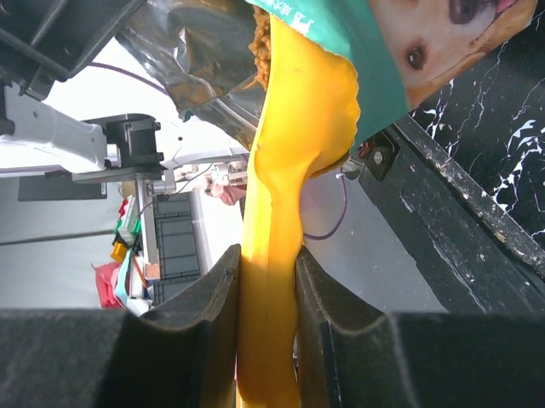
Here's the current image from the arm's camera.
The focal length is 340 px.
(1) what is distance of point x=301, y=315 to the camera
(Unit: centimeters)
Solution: 10.4 cm
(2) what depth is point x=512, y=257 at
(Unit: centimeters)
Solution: 34.0 cm
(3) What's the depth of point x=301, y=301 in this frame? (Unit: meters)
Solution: 0.104 m
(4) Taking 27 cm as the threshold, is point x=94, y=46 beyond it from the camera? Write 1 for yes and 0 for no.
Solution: 0
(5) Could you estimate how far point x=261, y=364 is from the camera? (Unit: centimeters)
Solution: 11.2 cm
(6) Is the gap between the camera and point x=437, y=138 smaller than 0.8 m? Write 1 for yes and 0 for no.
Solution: 1
